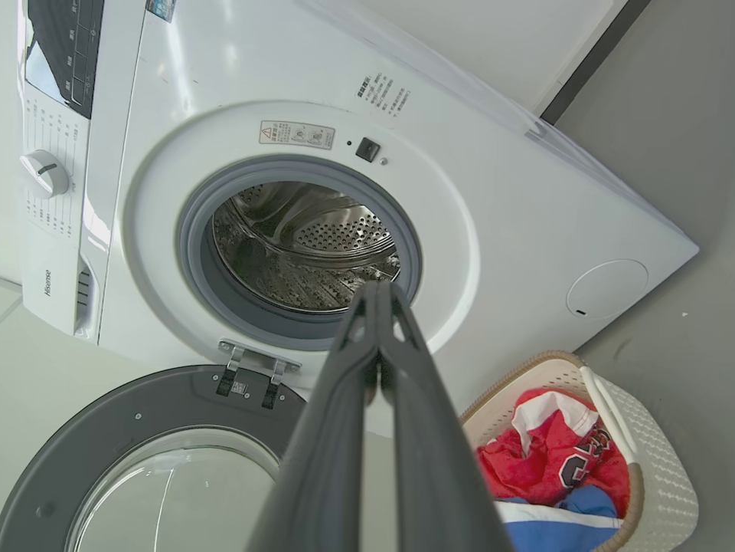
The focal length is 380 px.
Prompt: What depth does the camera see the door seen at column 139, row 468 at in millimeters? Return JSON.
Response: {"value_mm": 511}

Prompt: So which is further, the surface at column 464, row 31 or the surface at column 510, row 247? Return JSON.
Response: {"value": "surface at column 464, row 31"}

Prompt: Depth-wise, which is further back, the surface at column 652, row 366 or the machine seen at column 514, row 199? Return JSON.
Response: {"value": "surface at column 652, row 366"}

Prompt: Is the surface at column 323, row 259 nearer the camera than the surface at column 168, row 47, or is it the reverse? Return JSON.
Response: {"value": "surface at column 168, row 47"}

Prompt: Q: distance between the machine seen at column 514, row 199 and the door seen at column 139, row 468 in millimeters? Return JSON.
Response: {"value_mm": 603}

